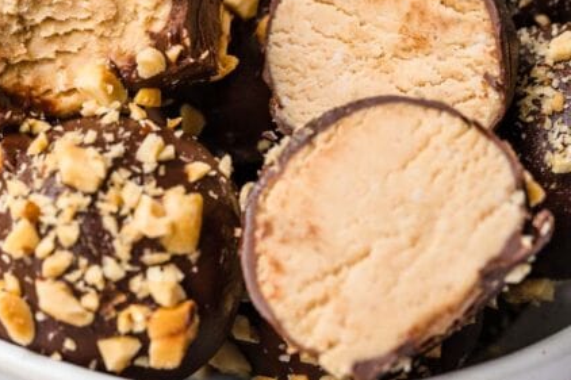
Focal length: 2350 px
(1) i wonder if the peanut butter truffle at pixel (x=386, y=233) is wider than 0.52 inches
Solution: Yes
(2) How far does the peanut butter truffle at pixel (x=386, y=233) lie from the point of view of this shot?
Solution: Approximately 261 millimetres
